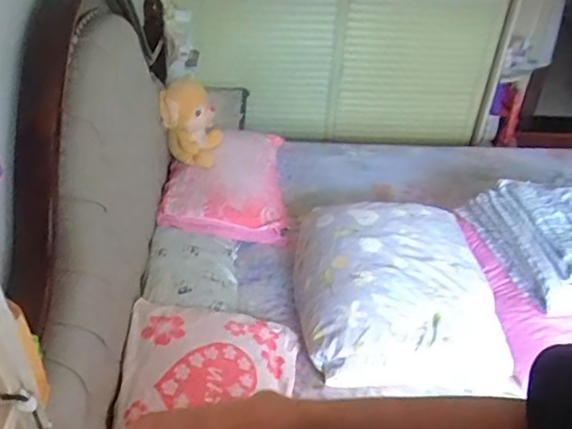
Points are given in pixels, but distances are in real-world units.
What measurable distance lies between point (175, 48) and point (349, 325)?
158.1 centimetres

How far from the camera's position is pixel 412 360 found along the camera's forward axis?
1.457 metres

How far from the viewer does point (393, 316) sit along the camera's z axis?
148.3 cm

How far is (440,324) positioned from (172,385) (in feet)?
2.390

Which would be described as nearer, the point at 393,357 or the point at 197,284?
the point at 393,357

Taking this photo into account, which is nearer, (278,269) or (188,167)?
(278,269)

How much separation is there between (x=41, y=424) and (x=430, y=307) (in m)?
1.170

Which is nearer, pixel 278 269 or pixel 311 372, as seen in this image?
pixel 311 372

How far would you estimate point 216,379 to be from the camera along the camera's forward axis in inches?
52.08

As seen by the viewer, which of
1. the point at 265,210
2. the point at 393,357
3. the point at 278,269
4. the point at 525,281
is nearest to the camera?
the point at 393,357

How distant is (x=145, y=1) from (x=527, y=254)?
1.697m

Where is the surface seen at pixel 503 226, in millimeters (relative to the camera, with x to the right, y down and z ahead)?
(682, 36, 1714)

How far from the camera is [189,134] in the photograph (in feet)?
6.781

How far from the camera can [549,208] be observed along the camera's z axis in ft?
5.579

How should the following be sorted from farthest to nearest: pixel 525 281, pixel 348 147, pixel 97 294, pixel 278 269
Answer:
pixel 348 147 → pixel 278 269 → pixel 525 281 → pixel 97 294

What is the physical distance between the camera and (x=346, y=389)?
147.1cm

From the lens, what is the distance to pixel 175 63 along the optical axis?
2.497 meters

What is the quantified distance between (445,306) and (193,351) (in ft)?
2.325

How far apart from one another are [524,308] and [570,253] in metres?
0.195

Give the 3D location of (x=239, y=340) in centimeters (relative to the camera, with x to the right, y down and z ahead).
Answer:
(-12.6, 33.8, 147.7)

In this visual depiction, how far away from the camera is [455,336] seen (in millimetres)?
1483

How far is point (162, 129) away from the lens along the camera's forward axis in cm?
196.0

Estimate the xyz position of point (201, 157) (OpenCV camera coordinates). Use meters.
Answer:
(-0.332, -0.223, 2.143)
